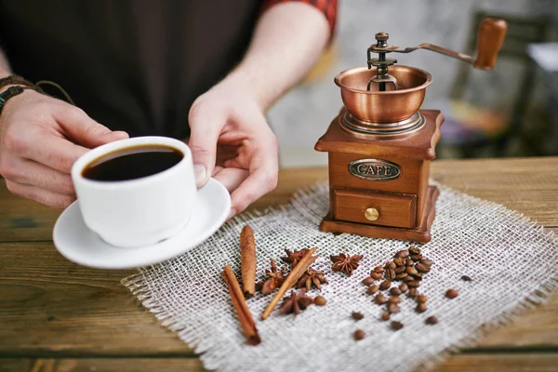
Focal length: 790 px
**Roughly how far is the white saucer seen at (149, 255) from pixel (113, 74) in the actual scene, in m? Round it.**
Roughly 0.36 m.

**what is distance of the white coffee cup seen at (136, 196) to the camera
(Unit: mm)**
Roughly 604 mm from the viewpoint.

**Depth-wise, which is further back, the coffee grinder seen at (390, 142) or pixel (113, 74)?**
I'd go with pixel (113, 74).

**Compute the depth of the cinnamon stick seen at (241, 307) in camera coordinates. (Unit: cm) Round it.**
Approximately 64 cm.

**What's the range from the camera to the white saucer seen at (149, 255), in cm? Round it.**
63 cm.

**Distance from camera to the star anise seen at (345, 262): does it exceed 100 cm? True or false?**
false

